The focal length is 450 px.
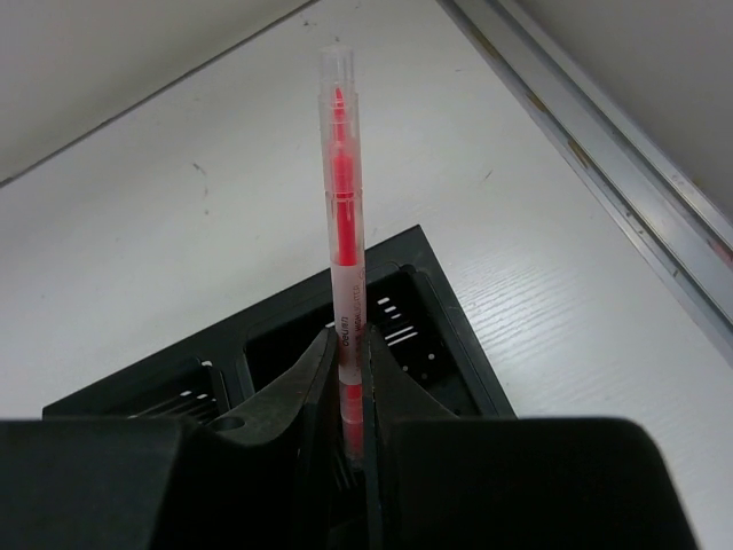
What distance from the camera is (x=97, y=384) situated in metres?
0.196

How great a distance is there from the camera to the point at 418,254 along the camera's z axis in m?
0.176

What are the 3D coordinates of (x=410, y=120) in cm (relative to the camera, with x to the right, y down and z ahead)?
(3.4, -12.6, 36.3)

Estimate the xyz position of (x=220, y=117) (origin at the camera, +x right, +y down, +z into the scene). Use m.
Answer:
(-0.140, -0.152, 0.427)

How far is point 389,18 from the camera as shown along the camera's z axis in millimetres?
411

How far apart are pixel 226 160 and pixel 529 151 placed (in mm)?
257

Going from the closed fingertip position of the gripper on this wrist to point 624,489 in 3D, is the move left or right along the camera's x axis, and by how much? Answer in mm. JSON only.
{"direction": "right", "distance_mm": 24}

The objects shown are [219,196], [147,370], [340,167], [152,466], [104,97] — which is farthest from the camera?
[104,97]

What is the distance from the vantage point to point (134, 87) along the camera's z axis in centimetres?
47.3

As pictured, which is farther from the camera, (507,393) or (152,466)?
(507,393)

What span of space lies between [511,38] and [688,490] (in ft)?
1.139

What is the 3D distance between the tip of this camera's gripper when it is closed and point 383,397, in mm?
62

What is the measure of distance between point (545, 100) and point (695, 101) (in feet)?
0.318

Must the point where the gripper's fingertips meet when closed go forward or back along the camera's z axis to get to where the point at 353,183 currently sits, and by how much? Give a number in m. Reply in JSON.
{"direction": "back", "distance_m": 0.028}

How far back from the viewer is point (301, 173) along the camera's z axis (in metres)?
0.374

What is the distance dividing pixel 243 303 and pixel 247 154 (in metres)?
0.140

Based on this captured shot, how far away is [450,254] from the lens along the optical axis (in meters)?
0.311

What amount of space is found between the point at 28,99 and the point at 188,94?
155 millimetres

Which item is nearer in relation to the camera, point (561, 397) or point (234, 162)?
point (561, 397)

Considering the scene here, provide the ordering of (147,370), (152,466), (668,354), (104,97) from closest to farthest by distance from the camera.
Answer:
(152,466) < (147,370) < (668,354) < (104,97)

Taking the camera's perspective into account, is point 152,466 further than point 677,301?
No

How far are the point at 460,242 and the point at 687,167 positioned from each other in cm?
16.9

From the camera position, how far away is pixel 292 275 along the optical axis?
0.341m

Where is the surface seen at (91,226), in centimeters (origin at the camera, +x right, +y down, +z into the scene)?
(-26.2, -4.9, 42.4)

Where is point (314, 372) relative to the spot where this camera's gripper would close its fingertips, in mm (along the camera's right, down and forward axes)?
(-7, 2, -47)

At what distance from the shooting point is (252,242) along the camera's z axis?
14.29 inches

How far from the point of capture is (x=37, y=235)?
44.0 centimetres
